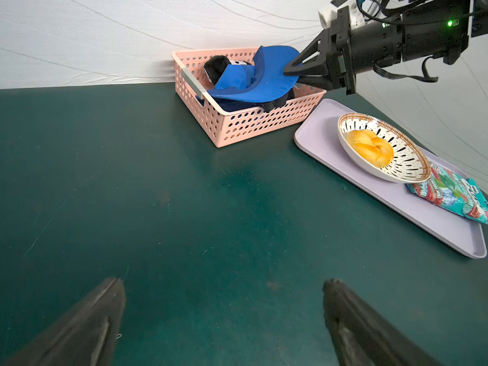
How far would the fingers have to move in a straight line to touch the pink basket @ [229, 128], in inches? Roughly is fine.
12 inches
